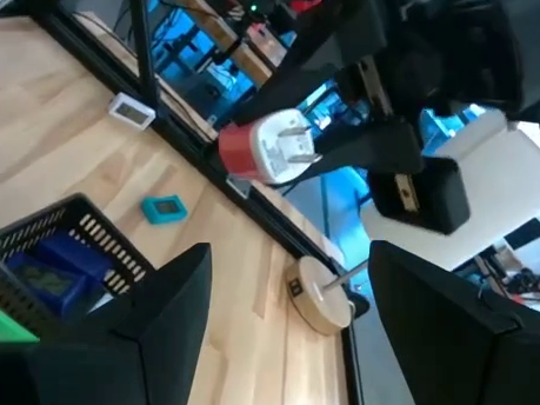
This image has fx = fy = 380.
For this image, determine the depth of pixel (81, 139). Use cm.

The camera is 49.1 cm from pixel (81, 139).

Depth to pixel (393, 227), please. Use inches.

22.1 in from the camera.

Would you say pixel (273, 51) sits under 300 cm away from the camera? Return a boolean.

true

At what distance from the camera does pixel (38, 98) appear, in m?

Approximately 0.476 m.

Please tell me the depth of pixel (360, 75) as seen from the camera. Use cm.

Pixel (360, 75) sits about 21.2 cm away.

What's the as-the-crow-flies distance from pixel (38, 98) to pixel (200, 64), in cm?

approx 226.4 cm

